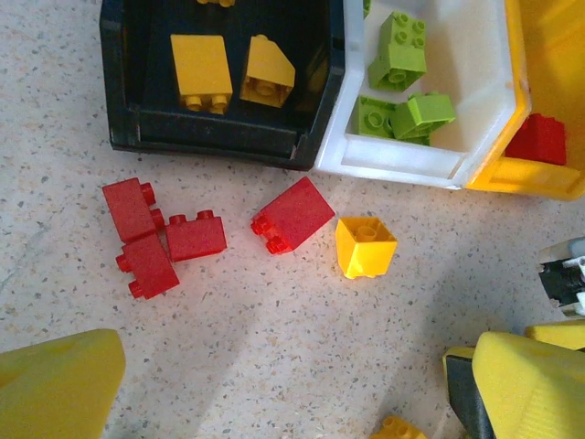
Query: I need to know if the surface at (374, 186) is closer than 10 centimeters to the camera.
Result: nope
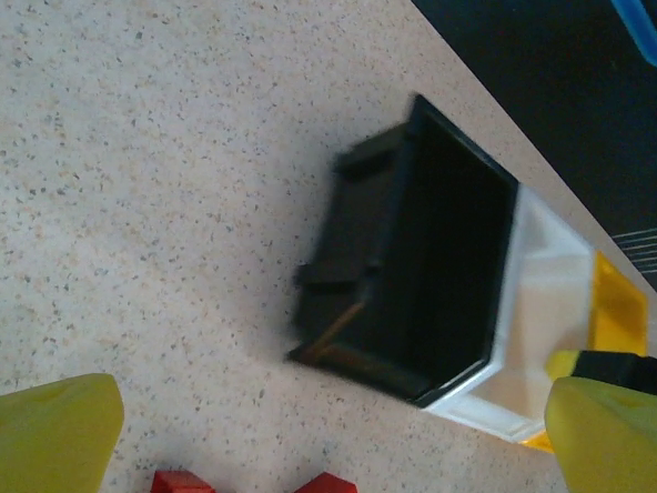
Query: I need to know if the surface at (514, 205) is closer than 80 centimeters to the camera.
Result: yep
